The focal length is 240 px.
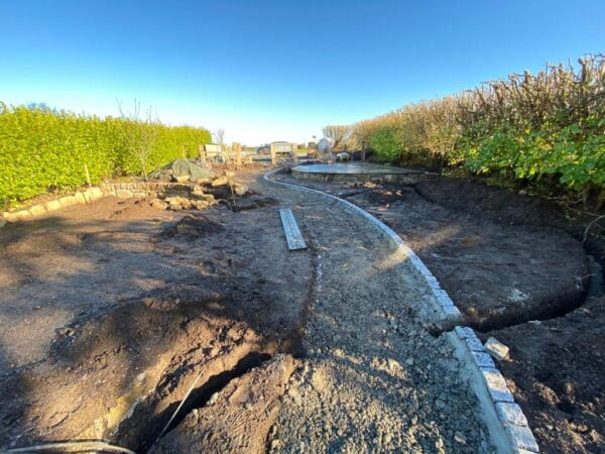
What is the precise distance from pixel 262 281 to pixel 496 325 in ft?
8.33

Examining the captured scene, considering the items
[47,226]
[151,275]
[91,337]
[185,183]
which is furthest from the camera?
[185,183]

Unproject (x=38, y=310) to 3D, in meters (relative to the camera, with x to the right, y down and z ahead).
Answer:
(-2.76, 0.87, 2.55)

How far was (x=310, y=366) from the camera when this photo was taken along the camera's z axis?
2.06 metres

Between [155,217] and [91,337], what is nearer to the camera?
[91,337]

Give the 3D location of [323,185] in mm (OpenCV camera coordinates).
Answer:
(854, -1728, 10070)

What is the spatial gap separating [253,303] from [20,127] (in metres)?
7.62

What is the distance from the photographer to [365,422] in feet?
5.40

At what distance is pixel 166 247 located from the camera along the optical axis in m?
4.04

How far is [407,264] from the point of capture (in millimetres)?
3471

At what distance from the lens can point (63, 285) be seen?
118 inches

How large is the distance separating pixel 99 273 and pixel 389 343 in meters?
3.66

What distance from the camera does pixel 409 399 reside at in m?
1.81

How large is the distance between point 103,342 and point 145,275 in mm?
1234

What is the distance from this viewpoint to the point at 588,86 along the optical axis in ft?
13.3

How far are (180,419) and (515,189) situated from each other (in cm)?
699

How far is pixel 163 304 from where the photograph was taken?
2.34 meters

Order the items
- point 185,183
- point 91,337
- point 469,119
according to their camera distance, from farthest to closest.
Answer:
point 185,183 → point 469,119 → point 91,337

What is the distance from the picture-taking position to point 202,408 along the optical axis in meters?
1.64

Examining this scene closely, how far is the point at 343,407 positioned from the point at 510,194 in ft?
18.7

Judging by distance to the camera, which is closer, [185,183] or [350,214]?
[350,214]

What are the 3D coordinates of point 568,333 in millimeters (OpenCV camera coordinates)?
(2243, 898, 2059)

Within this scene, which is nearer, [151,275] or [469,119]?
[151,275]
